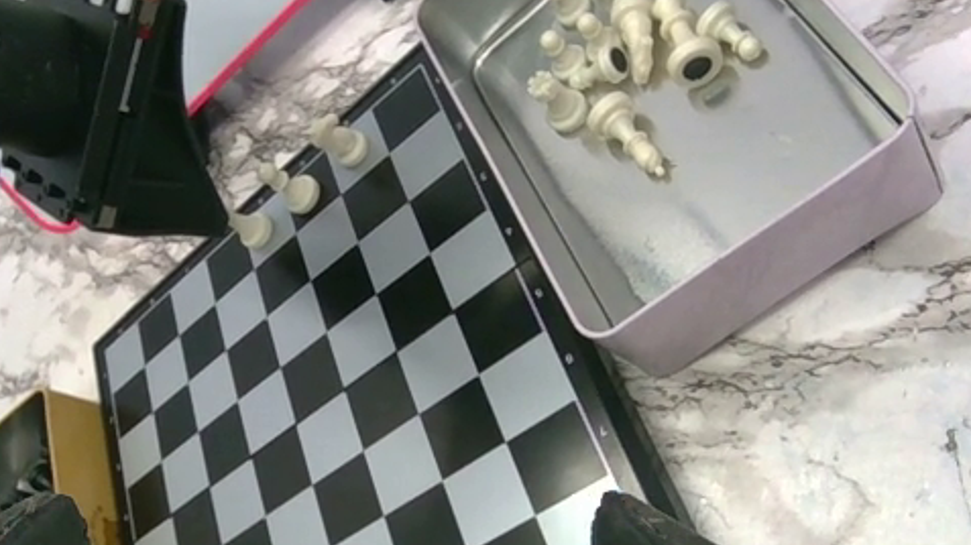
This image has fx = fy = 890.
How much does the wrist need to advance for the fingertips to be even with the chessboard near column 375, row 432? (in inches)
I'd say 6.1 in.
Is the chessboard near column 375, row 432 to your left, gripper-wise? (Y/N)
N
